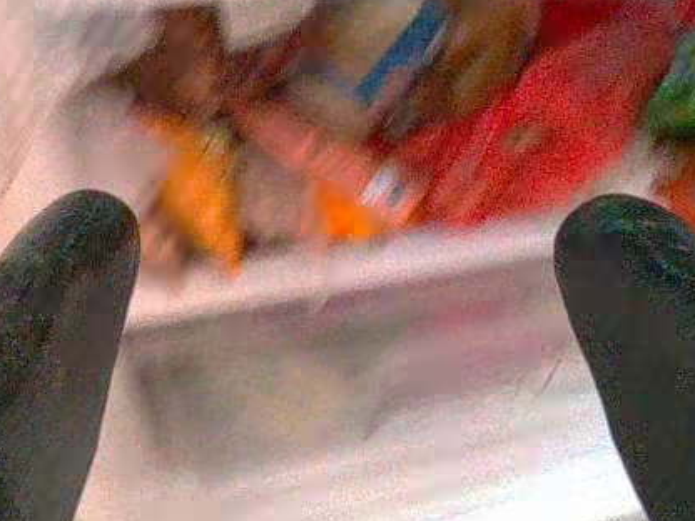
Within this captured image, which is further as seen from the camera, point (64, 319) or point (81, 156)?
point (81, 156)

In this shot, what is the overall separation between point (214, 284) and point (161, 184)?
7.4cm

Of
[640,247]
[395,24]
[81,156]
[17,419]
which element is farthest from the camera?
[395,24]

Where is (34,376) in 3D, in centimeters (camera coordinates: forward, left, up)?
(6.4, 3.0, -1.1)

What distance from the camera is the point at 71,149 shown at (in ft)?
0.932

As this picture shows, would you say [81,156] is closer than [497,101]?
Yes

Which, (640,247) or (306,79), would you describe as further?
(306,79)

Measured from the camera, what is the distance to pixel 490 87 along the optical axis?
458 millimetres

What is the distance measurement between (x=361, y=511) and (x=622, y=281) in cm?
59.6

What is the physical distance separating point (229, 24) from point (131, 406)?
0.840ft

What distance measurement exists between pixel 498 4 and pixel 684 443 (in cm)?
41.7

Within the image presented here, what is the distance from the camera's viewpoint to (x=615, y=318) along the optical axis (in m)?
0.090

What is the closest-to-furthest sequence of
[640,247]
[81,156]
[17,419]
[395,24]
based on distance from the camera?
[17,419]
[640,247]
[81,156]
[395,24]

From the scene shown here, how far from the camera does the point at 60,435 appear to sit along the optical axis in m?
0.072

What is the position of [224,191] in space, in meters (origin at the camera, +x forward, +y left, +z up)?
(0.428, 0.078, 0.044)

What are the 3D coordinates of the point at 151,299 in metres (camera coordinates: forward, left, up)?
(0.424, 0.123, -0.024)

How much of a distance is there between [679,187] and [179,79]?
345 mm

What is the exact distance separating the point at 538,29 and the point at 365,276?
0.669 ft

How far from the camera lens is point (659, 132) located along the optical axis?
1.528 ft

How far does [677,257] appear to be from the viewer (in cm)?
8.2

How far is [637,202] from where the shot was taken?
9.9 cm

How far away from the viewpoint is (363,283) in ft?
1.507

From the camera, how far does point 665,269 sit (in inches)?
3.20
